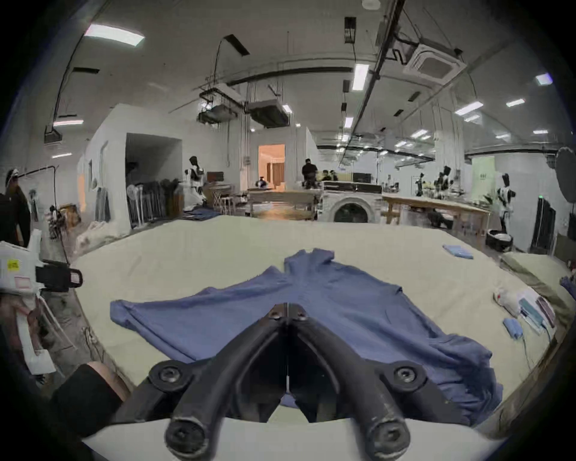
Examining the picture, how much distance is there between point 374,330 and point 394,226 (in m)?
0.981

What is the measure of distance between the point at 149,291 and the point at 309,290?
0.407 metres

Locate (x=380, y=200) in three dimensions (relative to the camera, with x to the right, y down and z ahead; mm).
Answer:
(882, -290, 1451)

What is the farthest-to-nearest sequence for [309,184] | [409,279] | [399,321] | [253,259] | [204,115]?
[204,115] > [309,184] > [253,259] > [409,279] > [399,321]

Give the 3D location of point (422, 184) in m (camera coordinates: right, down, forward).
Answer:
(4.977, -1.699, 4.896)

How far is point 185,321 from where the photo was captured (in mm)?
252

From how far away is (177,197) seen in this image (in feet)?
13.842

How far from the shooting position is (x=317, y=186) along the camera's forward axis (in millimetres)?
2940

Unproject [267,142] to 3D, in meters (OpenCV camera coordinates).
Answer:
(-0.811, -3.507, 6.160)

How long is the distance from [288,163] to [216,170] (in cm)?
271.6

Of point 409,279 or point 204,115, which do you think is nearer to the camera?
point 409,279

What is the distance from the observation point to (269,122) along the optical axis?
533.4 centimetres

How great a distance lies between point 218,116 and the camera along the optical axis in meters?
4.787

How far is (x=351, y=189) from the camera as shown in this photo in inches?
58.74

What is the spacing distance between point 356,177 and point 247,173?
5016 mm

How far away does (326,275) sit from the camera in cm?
42.9

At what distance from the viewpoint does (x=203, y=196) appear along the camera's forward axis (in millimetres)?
3732

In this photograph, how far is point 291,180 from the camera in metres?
6.411

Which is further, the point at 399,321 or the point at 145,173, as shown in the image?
the point at 145,173

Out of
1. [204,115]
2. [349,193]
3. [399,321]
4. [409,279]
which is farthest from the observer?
[204,115]

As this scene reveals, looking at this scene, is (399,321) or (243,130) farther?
(243,130)

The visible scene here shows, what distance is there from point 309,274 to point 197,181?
158.32 inches

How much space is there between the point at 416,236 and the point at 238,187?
6137 millimetres
